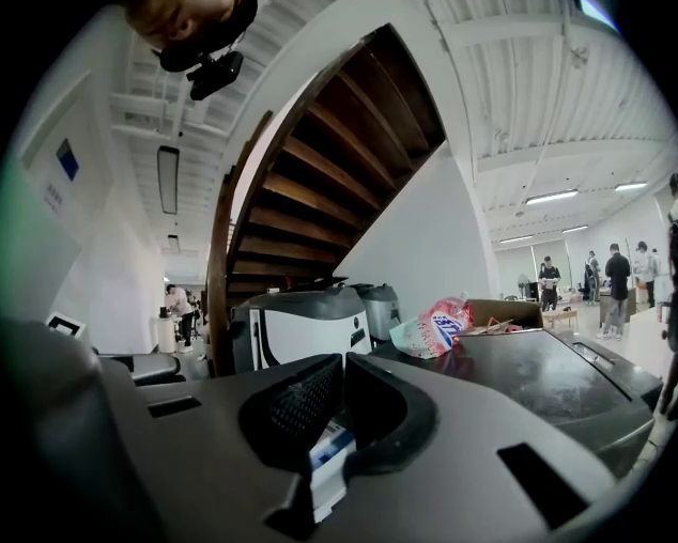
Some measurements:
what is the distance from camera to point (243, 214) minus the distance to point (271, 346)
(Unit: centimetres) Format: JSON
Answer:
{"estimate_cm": 51.7}
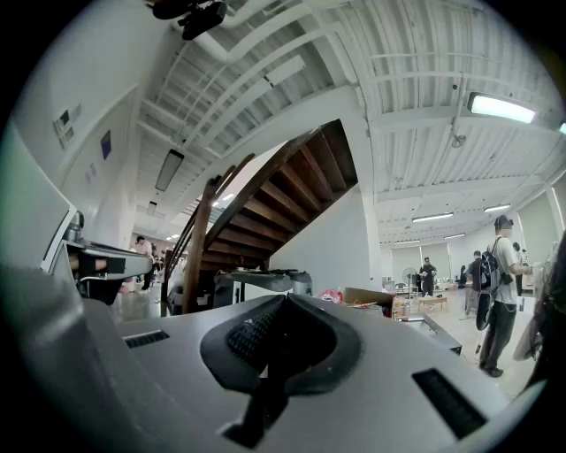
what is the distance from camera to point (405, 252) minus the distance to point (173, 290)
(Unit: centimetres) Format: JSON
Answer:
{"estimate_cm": 355.1}
